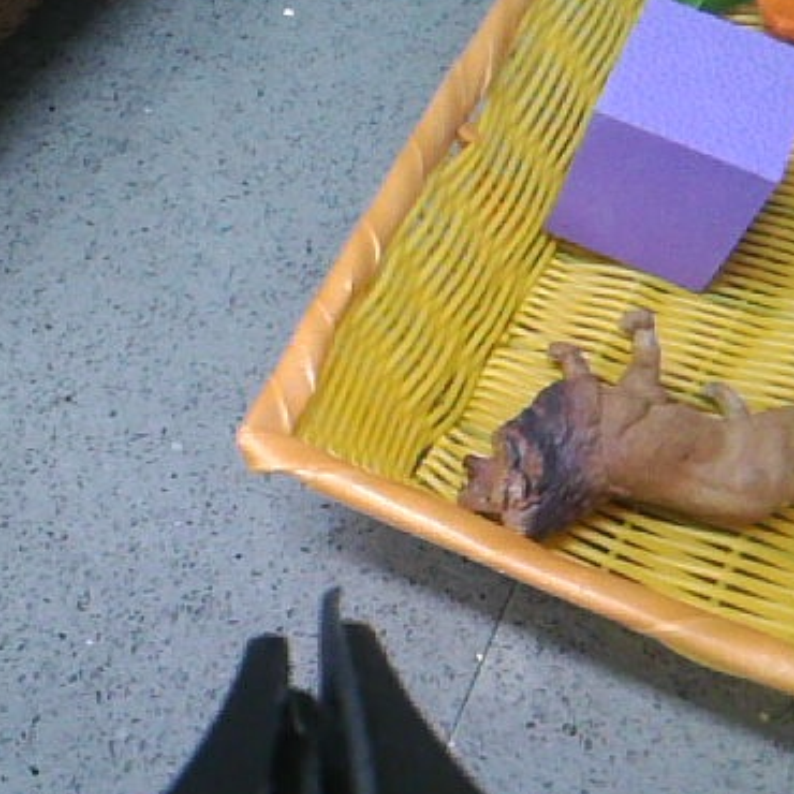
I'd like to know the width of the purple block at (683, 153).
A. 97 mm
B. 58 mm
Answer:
B. 58 mm
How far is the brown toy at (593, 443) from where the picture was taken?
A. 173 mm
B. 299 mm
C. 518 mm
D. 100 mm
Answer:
B. 299 mm
